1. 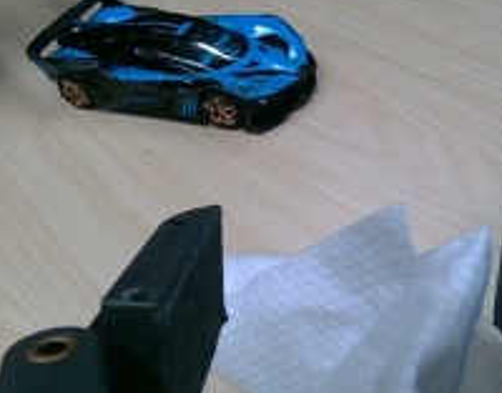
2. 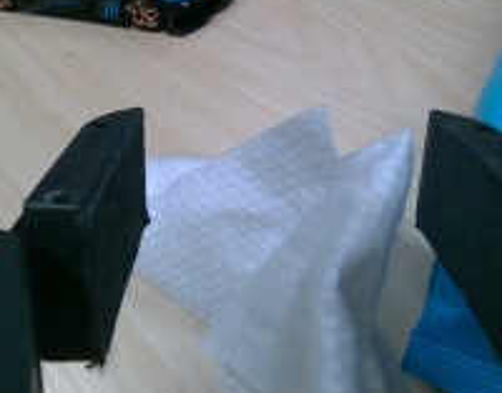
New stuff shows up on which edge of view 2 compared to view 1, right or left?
Right
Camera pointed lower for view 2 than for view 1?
Yes
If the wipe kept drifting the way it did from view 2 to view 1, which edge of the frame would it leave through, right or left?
Right
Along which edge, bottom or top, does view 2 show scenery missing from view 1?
Bottom
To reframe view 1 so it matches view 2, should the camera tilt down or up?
Down
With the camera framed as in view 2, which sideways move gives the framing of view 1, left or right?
Left
